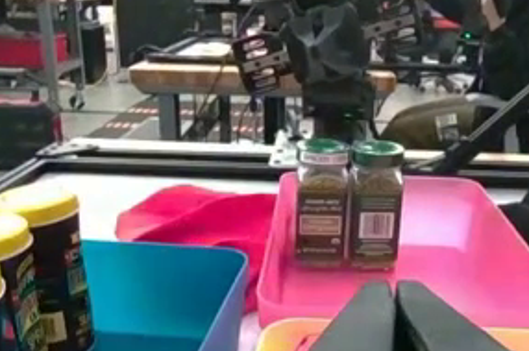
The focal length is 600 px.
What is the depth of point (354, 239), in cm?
51.8
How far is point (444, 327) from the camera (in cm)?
8.4
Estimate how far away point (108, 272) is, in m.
0.413
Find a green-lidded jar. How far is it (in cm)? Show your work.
Location: (378, 156)
Opposite edges: (349, 204), (401, 205)
Apparent span = √((401 - 349)² + (205 - 204)²) = 52 px
Physical span ≈ 4.4 cm
Depth = focal length · physical span / apparent span = 600 · 4.4 / 52 = 50.8 cm
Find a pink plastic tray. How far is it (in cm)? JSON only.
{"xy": [468, 255], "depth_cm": 56.0}
